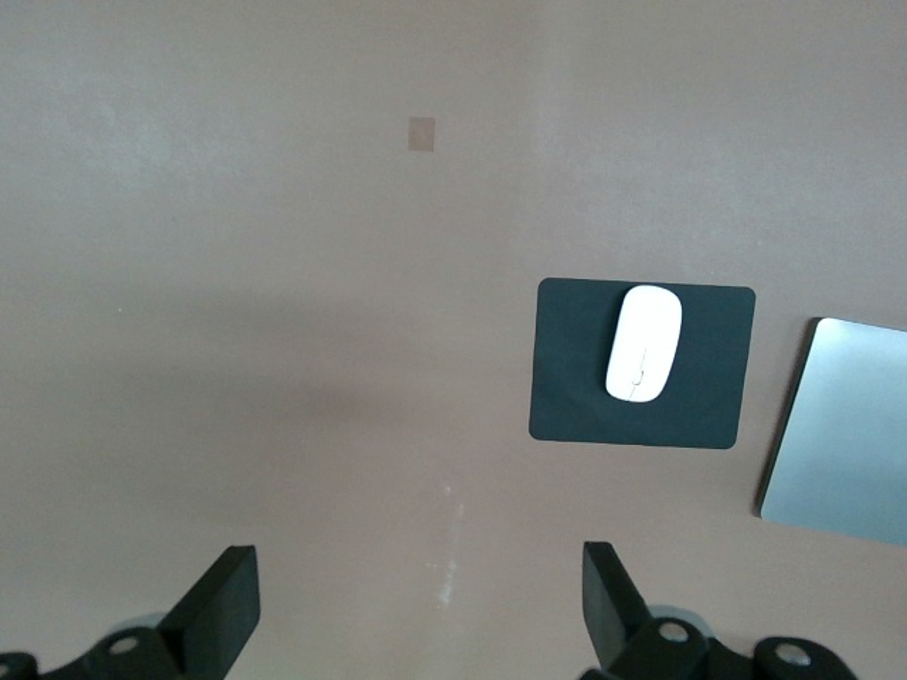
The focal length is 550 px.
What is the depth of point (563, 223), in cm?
51.6
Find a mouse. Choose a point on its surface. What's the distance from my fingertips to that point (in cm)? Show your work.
Where the fingertips would meet: pixel (423, 553), depth: about 16.4 cm
Mouse: pixel (645, 344), depth: about 51.8 cm
Ahead = object depth - fingertip depth = 51.8 - 16.4 = 35.4 cm
Right of the fingertips: about 18.7 cm
Down from the fingertips: about -6.3 cm
Total distance = sqrt(ahead^2 + right^2 + down^2) = sqrt(35.4^2 + 18.7^2 + (-6.3)^2) = 40.5 cm
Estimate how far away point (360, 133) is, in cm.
50.8
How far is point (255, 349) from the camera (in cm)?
54.9
